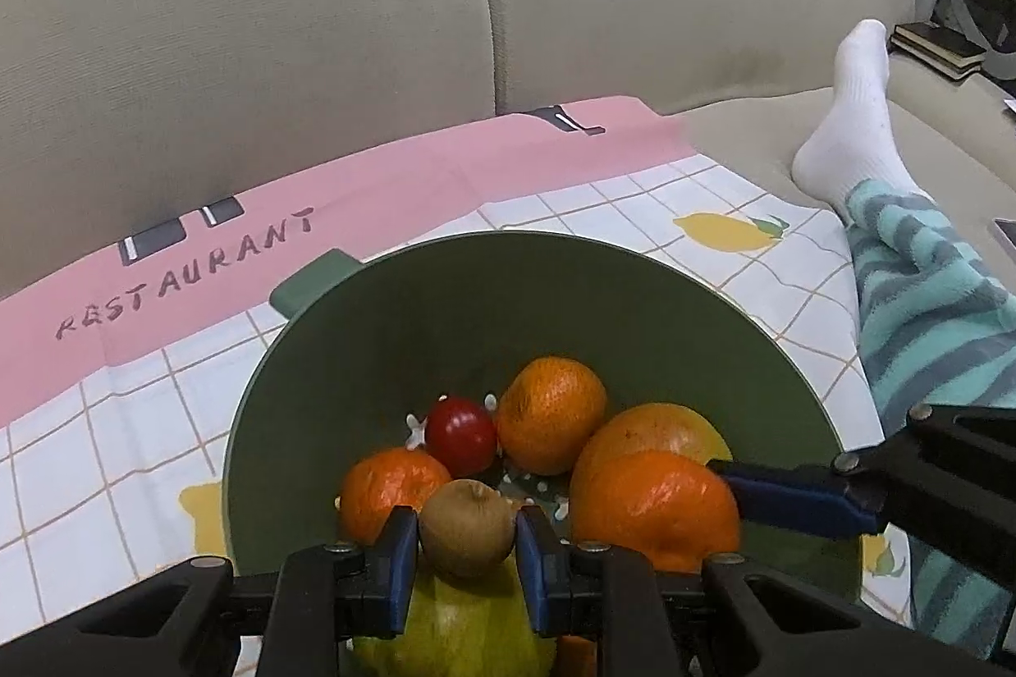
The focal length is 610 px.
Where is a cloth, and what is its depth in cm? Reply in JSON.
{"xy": [61, 453], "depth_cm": 23.9}
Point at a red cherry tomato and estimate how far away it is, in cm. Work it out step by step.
Position in the image: (463, 436)
Opposite edges: (425, 437), (498, 437)
Size in the image = 498 - 425 = 73 px
Real size ≈ 2.9 cm
Distance from the camera = focal length × real size / size in the image = 610 × 2.9 / 73 = 24.2 cm
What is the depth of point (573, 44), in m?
0.47
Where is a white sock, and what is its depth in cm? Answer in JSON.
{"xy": [857, 116], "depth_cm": 42.3}
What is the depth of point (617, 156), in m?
0.42
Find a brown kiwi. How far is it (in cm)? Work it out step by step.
Position in the image: (469, 528)
Opposite edges: (440, 574), (490, 488)
Size in the image = √((490 - 440)² + (574 - 488)²) = 99 px
Real size ≈ 2.5 cm
Distance from the camera = focal length × real size / size in the image = 610 × 2.5 / 99 = 15.4 cm
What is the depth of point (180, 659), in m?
0.06
